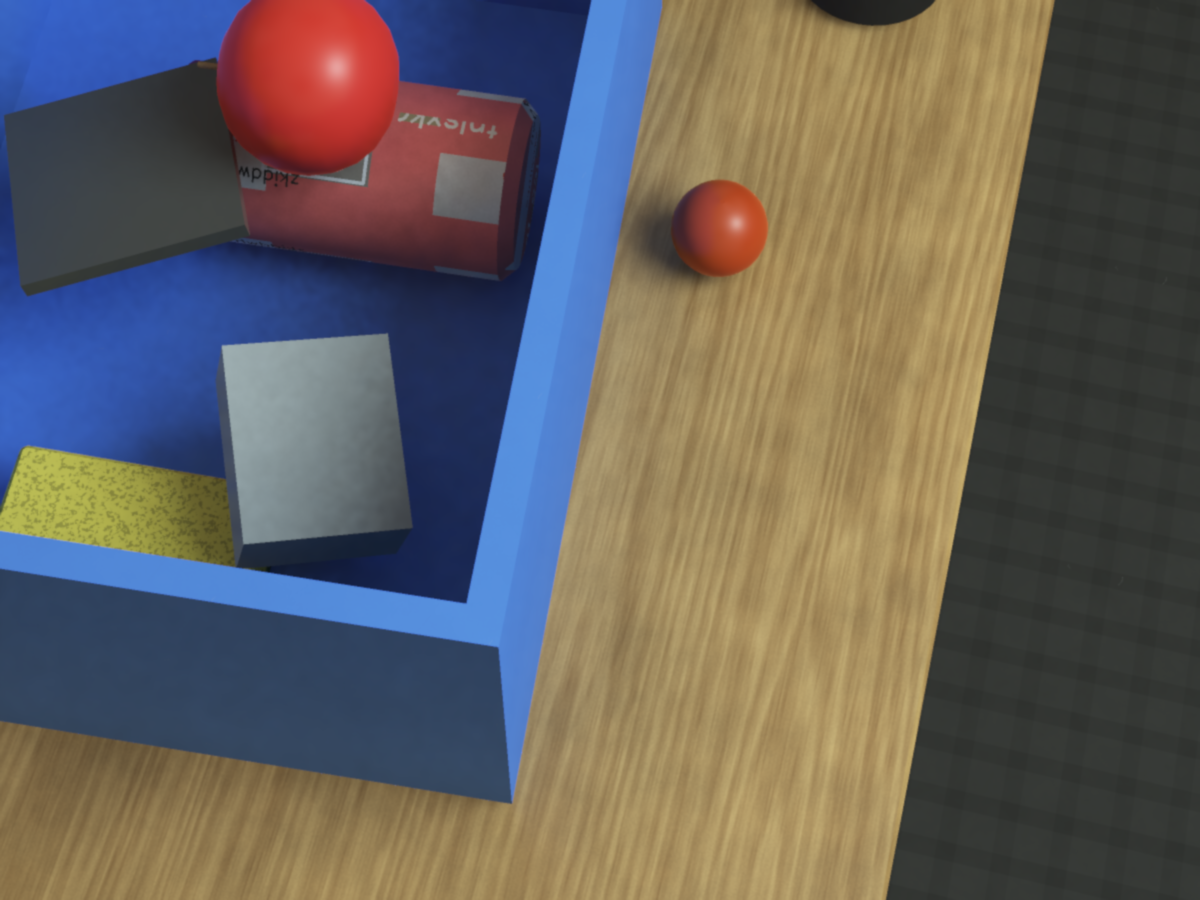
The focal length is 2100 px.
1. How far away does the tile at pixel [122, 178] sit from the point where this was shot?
0.857 m
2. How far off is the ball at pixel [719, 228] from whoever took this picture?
0.907 m
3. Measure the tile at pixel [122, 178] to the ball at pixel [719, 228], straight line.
0.252 m
